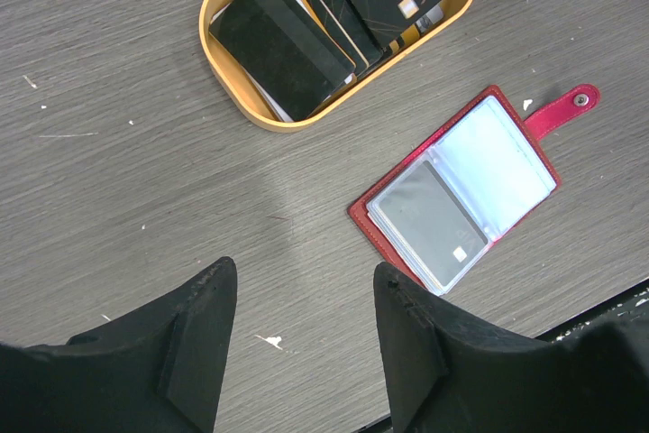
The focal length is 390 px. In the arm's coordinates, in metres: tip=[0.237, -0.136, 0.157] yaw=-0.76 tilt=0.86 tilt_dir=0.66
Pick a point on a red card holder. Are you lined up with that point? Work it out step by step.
Red card holder: at (579, 99)
Spot straight below the gripper: (272, 237)
Offset right in the image ~ 0.236 m
Offset up in the image ~ 0.107 m
Image right, in the arm's axes = (cos(yaw), sin(yaw)) = (cos(-0.76), sin(-0.76)) = (0.725, -0.689)
Image up, in the arm's axes = (-sin(yaw), cos(yaw)) = (0.689, 0.725)
Move = offset right * image right + offset up * image up = 0.236 * (0.725, -0.689) + 0.107 * (0.689, 0.725) = (0.245, -0.085) m
New position = tip + move = (0.237, -0.136) + (0.245, -0.085) = (0.482, -0.221) m
Length of the move = sqrt(0.245**2 + (-0.085)**2) = 0.259 m
Lined up (within 0.02 m)? 0.259 >= 0.02, so no
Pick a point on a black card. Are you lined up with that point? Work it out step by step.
Black card: at (266, 31)
Spot straight below the gripper: (272, 237)
Offset right in the image ~ -0.007 m
Offset up in the image ~ 0.137 m
Image right, in the arm's axes = (cos(yaw), sin(yaw)) = (cos(-0.76), sin(-0.76)) = (0.725, -0.689)
Image up, in the arm's axes = (-sin(yaw), cos(yaw)) = (0.689, 0.725)
Move = offset right * image right + offset up * image up = -0.007 * (0.725, -0.689) + 0.137 * (0.689, 0.725) = (0.089, 0.104) m
New position = tip + move = (0.237, -0.136) + (0.089, 0.104) = (0.326, -0.032) m
Length of the move = sqrt(0.089**2 + 0.104**2) = 0.137 m
Lined up (within 0.02 m)? 0.137 >= 0.02, so no
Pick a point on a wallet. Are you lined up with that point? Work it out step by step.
Wallet: at (476, 178)
Spot straight below the gripper: (272, 237)
Offset right in the image ~ 0.160 m
Offset up in the image ~ 0.047 m
Image right, in the arm's axes = (cos(yaw), sin(yaw)) = (cos(-0.76), sin(-0.76)) = (0.725, -0.689)
Image up, in the arm's axes = (-sin(yaw), cos(yaw)) = (0.689, 0.725)
Move = offset right * image right + offset up * image up = 0.160 * (0.725, -0.689) + 0.047 * (0.689, 0.725) = (0.148, -0.076) m
New position = tip + move = (0.237, -0.136) + (0.148, -0.076) = (0.385, -0.212) m
Length of the move = sqrt(0.148**2 + (-0.076)**2) = 0.166 m
Lined up (within 0.02 m)? 0.166 >= 0.02, so no
